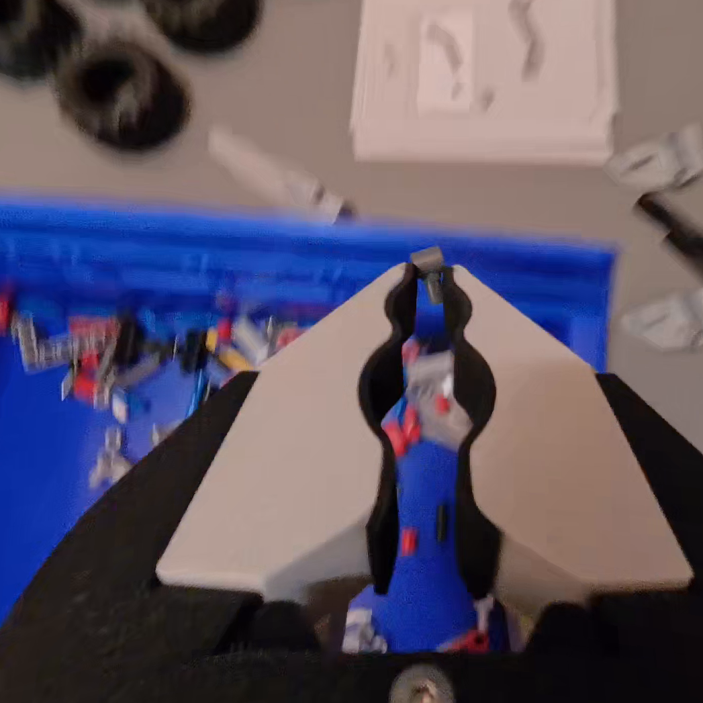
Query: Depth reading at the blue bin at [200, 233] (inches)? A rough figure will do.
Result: 7 inches
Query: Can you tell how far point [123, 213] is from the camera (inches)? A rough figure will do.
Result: 7 inches
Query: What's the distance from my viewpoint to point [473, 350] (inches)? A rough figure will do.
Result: 4 inches
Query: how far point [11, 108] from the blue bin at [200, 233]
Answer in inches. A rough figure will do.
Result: 8 inches
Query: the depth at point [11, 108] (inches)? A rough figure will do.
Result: 12 inches
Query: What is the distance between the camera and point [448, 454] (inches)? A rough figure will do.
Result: 10 inches
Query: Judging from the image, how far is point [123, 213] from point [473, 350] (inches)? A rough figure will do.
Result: 5 inches
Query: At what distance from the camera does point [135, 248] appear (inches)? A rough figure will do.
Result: 8 inches
